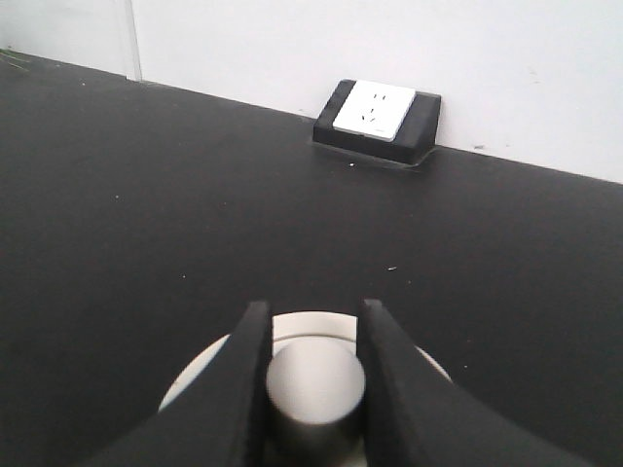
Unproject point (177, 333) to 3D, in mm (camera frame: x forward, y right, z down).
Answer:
(347, -96, 83)

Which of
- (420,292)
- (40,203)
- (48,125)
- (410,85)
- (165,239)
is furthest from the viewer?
(48,125)

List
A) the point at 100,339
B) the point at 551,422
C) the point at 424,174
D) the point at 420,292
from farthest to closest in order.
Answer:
the point at 424,174 > the point at 420,292 > the point at 100,339 > the point at 551,422

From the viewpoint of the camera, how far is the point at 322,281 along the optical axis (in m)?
0.40

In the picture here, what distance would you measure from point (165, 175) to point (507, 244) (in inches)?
14.92

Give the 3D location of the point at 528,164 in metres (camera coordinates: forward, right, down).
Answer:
(0.615, 0.275, -0.066)

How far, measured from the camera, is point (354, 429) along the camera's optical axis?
97 millimetres

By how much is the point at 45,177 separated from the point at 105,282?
233 millimetres

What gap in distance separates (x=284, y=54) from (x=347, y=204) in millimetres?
329

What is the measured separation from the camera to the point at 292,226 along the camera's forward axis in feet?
1.56

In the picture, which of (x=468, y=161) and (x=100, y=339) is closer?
(x=100, y=339)

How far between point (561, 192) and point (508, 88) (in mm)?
143

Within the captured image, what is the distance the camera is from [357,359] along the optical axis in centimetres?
10.8

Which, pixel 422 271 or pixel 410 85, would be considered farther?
pixel 410 85

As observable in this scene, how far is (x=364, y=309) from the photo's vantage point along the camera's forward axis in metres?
0.11

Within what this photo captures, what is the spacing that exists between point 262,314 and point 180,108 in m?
0.72

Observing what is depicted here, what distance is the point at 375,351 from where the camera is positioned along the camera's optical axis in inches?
3.75

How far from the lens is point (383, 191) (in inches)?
21.38

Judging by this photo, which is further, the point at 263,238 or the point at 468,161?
the point at 468,161

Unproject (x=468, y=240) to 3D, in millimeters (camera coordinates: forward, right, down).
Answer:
(459, 149, 22)

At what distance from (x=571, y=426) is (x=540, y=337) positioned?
0.07 meters

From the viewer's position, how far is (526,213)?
1.664 ft

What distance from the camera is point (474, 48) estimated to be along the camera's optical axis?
0.59 metres
